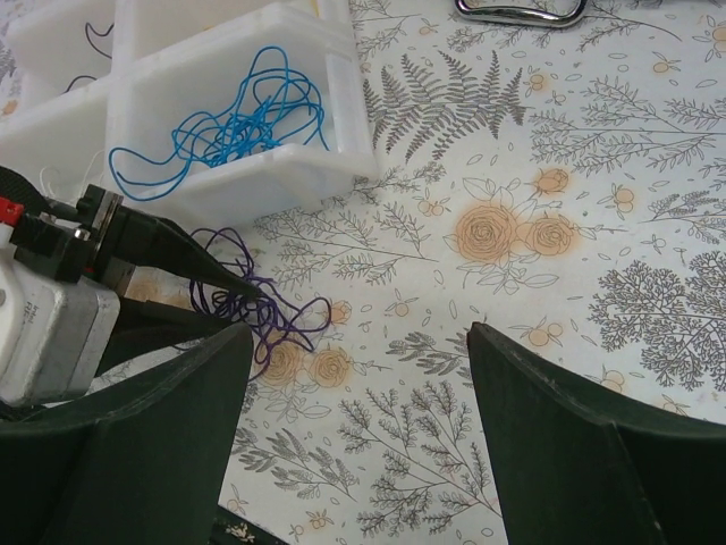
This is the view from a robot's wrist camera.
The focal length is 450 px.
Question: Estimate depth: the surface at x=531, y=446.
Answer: Roughly 96 mm.

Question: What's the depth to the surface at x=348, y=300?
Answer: Roughly 320 mm.

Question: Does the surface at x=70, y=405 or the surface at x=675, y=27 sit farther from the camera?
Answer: The surface at x=675, y=27.

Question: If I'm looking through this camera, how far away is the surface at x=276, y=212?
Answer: Roughly 358 mm.

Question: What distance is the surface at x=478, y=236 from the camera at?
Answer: Roughly 304 mm.

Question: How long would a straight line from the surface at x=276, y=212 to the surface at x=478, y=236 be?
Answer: Roughly 159 mm.

